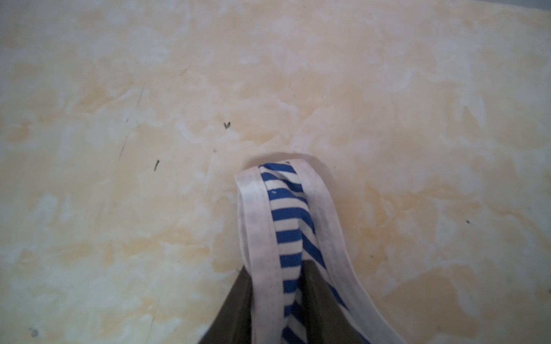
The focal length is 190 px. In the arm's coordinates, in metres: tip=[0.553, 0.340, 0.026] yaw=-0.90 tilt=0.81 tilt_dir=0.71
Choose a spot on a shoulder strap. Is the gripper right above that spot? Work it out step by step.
Shoulder strap: at (280, 227)
Spot straight below the gripper: (276, 280)
Offset right in the picture ~ 0.002 m
Offset up in the picture ~ 0.022 m
Picture right, in the arm's axes = (cos(yaw), sin(yaw)) = (cos(-0.90), sin(-0.90)) = (0.622, -0.783)
Picture up, in the arm's axes = (-sin(yaw), cos(yaw)) = (0.783, 0.622)
Move = offset right * picture right + offset up * picture up = 0.002 * (0.622, -0.783) + 0.022 * (0.783, 0.622) = (0.018, 0.012) m
Goal = tip + move = (0.553, 0.340) + (0.018, 0.012) = (0.571, 0.352) m
Distance to move = sqrt(0.018**2 + 0.012**2) = 0.022 m
Lined up (within 0.02 m)? 0.022 >= 0.02, so no
